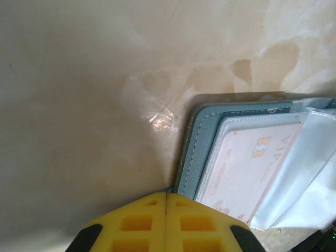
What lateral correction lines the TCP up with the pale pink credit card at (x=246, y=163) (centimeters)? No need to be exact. 4 cm to the right.
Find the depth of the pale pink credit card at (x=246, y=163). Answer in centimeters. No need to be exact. About 10 cm.
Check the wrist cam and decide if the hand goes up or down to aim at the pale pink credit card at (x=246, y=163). Up.
